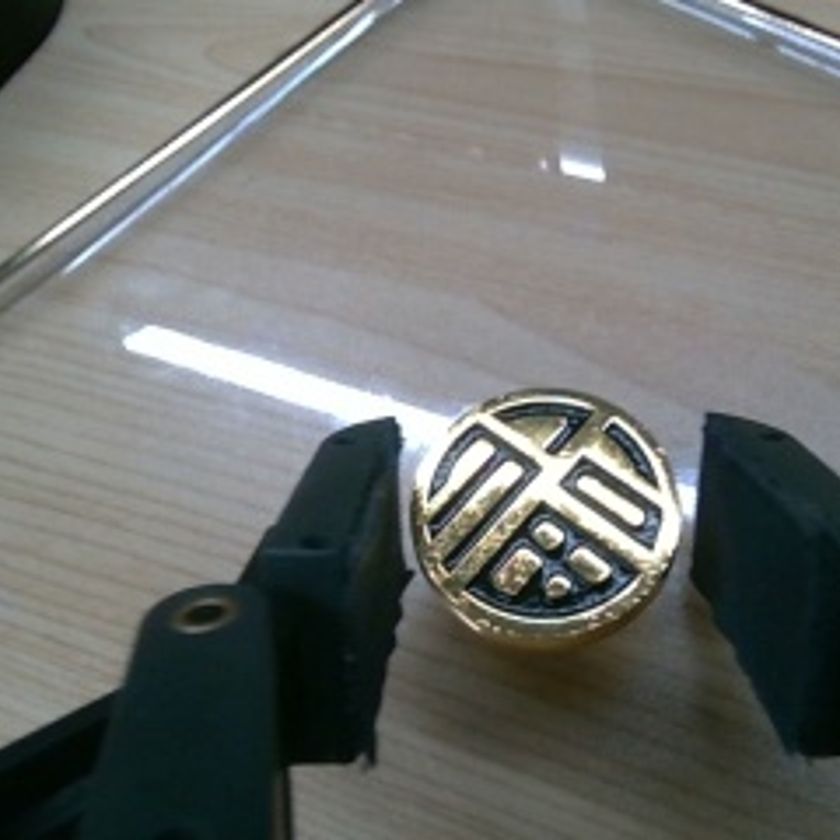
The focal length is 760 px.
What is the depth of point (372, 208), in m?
0.159
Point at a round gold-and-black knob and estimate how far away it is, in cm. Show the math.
Location: (544, 516)
Edges: (417, 538), (673, 495)
Size in the image = sqrt((673 - 417)^2 + (538 - 495)^2) = 260 px
Actual size: about 2.8 cm
Distance = focal length * actual size / size in the image = 760 * 2.8 / 260 = 8.2 cm
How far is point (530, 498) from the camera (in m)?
0.085
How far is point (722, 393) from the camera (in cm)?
13.0
